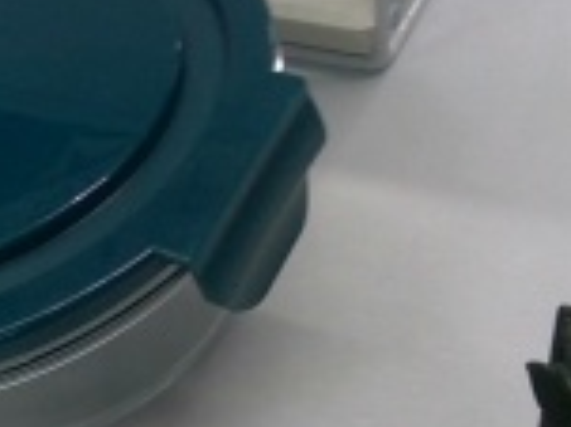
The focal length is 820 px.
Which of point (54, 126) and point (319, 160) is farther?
point (319, 160)

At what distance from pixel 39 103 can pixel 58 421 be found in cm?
6.8

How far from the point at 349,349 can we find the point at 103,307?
8.4cm

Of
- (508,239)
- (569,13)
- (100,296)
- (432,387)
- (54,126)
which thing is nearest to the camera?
(100,296)

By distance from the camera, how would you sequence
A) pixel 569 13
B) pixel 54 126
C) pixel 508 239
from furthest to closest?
pixel 569 13, pixel 508 239, pixel 54 126

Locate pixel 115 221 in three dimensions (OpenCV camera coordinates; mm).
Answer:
(-32, 1, 152)

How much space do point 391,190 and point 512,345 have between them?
0.191 feet

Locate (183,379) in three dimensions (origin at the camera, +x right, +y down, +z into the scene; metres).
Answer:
(-0.026, 0.042, 0.206)

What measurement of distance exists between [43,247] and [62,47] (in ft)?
0.19

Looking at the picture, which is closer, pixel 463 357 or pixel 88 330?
pixel 88 330

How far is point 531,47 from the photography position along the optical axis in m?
0.27

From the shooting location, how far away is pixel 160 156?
0.533 ft

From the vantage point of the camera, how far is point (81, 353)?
0.475 feet

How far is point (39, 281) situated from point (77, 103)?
0.147 feet

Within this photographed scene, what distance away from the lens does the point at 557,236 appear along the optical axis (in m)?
0.23

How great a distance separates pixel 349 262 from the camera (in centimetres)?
22.7

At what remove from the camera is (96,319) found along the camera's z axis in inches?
5.60

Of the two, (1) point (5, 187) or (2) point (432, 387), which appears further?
(2) point (432, 387)

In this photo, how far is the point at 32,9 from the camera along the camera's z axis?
0.20 meters

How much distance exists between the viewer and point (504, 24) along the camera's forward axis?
28.1 centimetres

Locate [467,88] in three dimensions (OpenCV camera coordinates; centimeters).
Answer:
(5.4, -3.7, 26.4)

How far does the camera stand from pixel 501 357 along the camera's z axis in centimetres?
20.4

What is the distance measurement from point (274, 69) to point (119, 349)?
0.215 feet
